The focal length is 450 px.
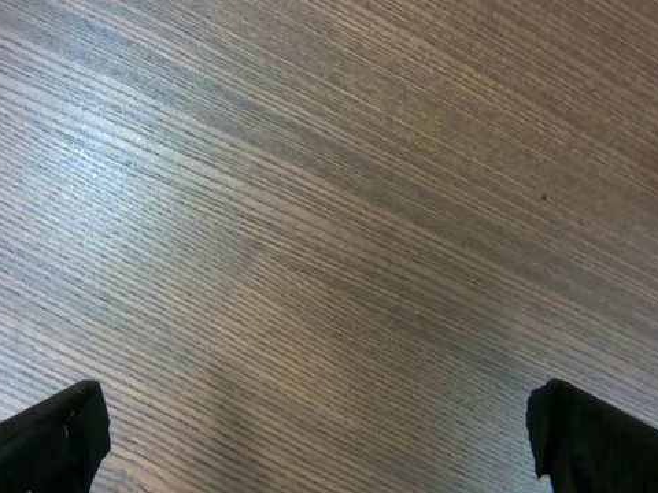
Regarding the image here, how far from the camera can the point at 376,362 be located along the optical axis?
0.172m

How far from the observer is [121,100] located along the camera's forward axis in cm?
16.3

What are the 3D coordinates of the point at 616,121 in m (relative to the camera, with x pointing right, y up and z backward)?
(0.126, 0.055, -0.194)

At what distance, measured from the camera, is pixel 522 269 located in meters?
0.184

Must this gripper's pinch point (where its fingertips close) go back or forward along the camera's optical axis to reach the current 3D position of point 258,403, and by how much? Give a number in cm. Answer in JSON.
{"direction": "forward", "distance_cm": 7.0}

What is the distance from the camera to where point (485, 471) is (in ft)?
0.581

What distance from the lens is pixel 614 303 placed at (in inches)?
7.46

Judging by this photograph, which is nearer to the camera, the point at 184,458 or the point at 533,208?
the point at 184,458

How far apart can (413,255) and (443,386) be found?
5.3 centimetres

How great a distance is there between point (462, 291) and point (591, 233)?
6.4 centimetres

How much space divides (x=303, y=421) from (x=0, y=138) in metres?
0.150

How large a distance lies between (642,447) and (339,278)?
11.5 cm

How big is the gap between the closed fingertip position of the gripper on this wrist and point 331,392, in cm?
7.7

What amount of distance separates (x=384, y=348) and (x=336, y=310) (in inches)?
0.95

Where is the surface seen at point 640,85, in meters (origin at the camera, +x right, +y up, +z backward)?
(0.139, 0.072, -0.197)

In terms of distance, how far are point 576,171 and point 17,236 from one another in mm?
220

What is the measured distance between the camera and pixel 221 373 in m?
0.163

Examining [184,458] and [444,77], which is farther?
[444,77]

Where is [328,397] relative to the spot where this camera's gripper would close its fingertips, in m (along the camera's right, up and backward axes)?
(0.001, -0.024, -0.074)

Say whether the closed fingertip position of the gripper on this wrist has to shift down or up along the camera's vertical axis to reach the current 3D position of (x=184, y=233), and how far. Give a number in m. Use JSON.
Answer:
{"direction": "up", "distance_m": 0.039}

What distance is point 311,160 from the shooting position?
0.173m

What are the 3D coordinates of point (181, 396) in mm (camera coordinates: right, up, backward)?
(-54, -55, -161)

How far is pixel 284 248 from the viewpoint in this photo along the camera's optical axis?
169 mm

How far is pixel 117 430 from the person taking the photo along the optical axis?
0.515ft
